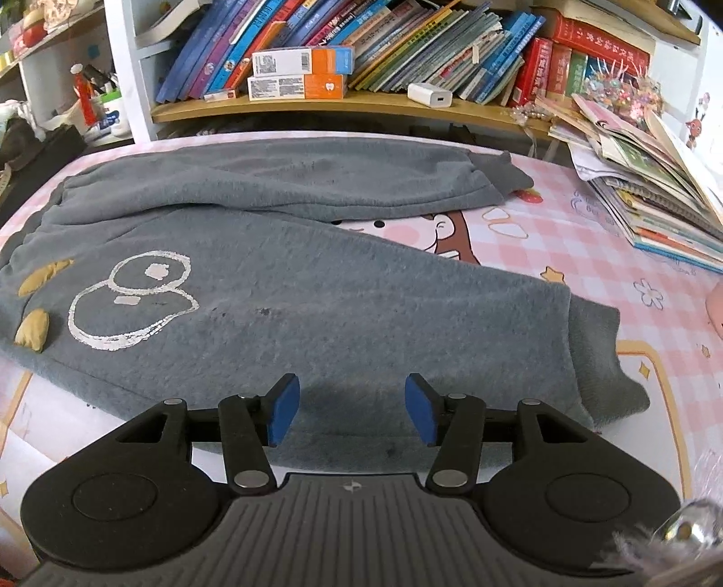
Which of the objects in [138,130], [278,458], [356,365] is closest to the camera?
[278,458]

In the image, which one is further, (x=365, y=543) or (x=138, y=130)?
(x=138, y=130)

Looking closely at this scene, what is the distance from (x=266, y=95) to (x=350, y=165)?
0.23 m

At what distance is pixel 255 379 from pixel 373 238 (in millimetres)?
137

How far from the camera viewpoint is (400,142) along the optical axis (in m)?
0.36

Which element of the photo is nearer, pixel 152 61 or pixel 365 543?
pixel 365 543

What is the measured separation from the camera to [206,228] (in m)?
0.27

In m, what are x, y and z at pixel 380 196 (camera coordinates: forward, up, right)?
(0.291, 0.093, 0.027)

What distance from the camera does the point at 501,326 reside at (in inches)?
7.73

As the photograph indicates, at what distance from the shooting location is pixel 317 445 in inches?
5.47

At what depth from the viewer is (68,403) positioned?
16.4 cm

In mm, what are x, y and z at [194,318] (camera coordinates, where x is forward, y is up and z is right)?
(201, -11, -99)

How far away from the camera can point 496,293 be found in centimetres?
21.1

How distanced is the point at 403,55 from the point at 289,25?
0.598 ft

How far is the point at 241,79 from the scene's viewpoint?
44.7cm

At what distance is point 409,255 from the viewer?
24.0 cm

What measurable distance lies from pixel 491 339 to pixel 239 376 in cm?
14.8

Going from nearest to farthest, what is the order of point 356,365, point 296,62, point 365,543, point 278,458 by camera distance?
point 365,543
point 278,458
point 356,365
point 296,62

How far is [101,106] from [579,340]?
0.81 meters

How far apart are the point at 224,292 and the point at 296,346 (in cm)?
7.3

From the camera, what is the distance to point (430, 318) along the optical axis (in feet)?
0.67

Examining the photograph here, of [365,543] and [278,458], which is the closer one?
[365,543]

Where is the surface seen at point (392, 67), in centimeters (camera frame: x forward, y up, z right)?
(42.3, 35.5, 6.6)
